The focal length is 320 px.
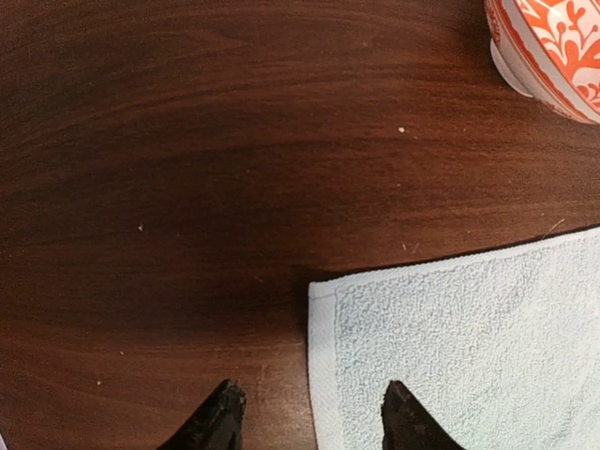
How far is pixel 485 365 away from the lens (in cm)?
14.7

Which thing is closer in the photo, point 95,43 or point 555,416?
point 95,43

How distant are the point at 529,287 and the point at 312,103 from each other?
155mm

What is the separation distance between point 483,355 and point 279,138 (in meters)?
0.15

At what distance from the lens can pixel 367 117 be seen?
0.461 feet

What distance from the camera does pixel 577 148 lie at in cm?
15.7

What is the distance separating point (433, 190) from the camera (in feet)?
0.47

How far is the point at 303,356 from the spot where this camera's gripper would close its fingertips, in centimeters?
4.5

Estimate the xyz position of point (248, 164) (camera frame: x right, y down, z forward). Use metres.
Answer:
(-0.026, -0.031, 0.135)

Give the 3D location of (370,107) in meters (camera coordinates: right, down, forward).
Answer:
(0.030, -0.061, 0.141)

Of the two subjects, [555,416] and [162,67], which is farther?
[555,416]

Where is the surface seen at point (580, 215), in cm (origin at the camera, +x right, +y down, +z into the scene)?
(18.3, -1.3, 15.7)

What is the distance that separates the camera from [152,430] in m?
0.13

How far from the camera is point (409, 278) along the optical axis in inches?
5.60

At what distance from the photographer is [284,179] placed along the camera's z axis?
0.14m

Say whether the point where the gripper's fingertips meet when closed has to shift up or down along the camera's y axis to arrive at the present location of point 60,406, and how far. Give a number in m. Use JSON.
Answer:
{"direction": "down", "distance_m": 0.045}

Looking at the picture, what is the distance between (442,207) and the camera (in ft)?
0.47

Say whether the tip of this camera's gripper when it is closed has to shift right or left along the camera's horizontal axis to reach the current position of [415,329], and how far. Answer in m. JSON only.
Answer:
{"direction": "right", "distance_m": 0.051}

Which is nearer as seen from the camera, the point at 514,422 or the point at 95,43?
the point at 95,43

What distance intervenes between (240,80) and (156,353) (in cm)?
13.5

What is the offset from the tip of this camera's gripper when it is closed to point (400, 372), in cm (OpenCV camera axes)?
(4.5, 1.6, 4.9)

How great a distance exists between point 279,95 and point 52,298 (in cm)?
15.5

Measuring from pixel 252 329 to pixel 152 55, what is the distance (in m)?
0.14

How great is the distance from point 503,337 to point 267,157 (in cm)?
15.8

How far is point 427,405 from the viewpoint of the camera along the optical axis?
0.14 metres
